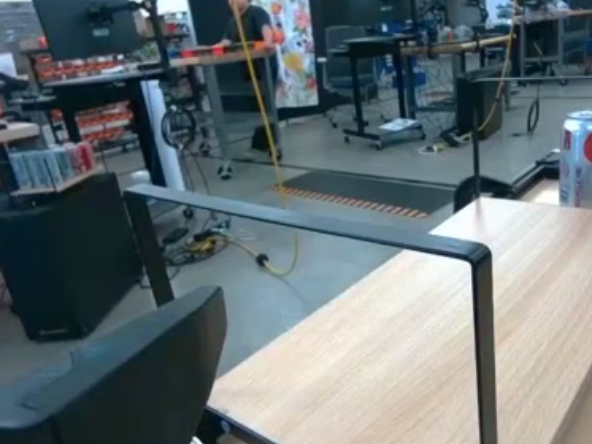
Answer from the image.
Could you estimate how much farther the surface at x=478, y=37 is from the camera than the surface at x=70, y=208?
Taking the surface at x=70, y=208 as the reference, the surface at x=478, y=37 is farther away by 176 cm.

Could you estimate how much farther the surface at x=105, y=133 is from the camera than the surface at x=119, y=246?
Taking the surface at x=119, y=246 as the reference, the surface at x=105, y=133 is farther away by 114 cm.

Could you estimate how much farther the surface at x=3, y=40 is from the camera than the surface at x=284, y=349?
Taking the surface at x=284, y=349 as the reference, the surface at x=3, y=40 is farther away by 371 cm.

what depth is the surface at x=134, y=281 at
The estimated depth of the surface at x=134, y=281 from the camera is 281 cm.

